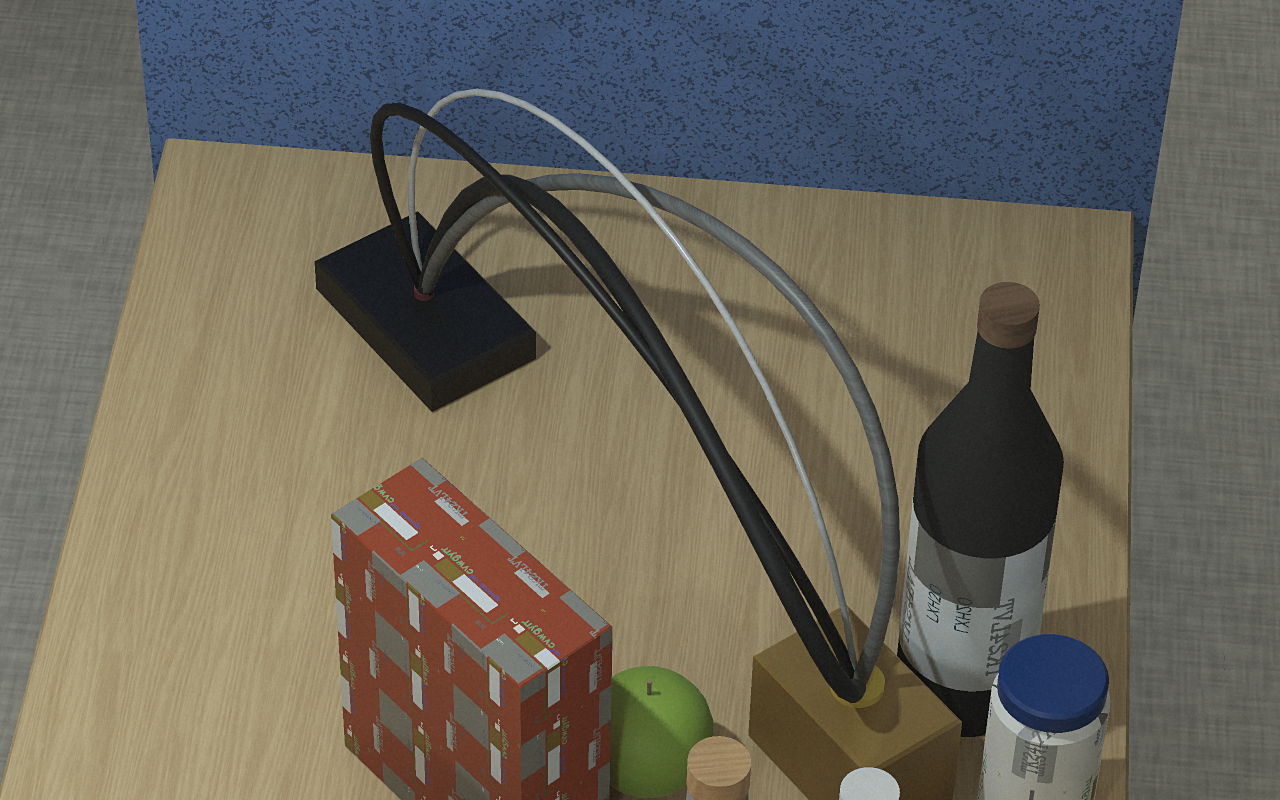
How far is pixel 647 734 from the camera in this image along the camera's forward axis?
6.795ft

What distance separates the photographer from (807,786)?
210.9cm

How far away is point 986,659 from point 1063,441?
9.41 inches

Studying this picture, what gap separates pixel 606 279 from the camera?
2.082 m

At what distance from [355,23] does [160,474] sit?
0.311 meters

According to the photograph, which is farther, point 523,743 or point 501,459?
point 501,459

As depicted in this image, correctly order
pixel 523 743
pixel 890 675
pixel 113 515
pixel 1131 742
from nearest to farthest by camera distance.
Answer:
pixel 523 743, pixel 890 675, pixel 113 515, pixel 1131 742

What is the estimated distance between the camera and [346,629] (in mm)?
2055

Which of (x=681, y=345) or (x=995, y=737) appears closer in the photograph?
(x=995, y=737)

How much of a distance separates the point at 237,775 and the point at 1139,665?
1059 mm

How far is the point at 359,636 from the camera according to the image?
204.6 cm

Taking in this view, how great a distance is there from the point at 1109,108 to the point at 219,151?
1.819 feet

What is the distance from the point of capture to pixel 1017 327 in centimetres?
194.6

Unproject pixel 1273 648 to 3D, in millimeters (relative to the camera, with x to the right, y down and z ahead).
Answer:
(486, 191, 3009)

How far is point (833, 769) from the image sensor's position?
6.799 ft

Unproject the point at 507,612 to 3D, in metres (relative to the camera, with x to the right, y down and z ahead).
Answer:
(-0.066, 0.106, 1.953)

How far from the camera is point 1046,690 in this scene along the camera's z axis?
6.643 ft
